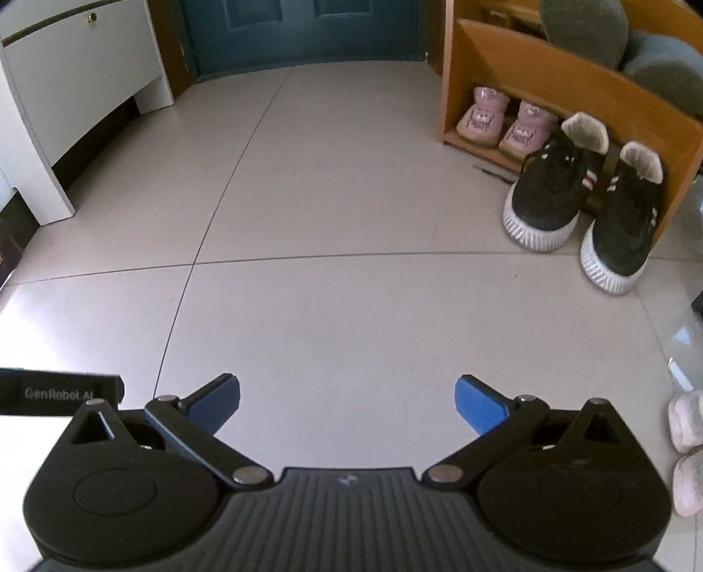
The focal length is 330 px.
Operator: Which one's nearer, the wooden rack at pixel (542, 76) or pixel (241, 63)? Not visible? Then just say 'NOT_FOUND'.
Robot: wooden rack at pixel (542, 76)
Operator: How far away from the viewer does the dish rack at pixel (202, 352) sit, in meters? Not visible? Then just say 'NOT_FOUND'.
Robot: NOT_FOUND
